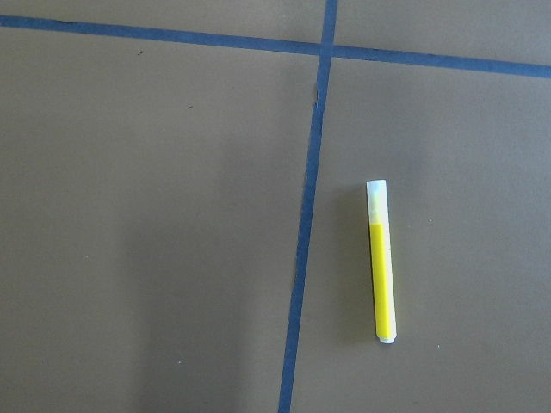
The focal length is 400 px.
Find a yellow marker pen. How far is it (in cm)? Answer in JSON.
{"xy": [377, 204], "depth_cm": 32.7}
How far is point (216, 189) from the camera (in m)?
0.342
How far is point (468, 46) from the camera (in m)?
0.333
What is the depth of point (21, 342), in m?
0.349
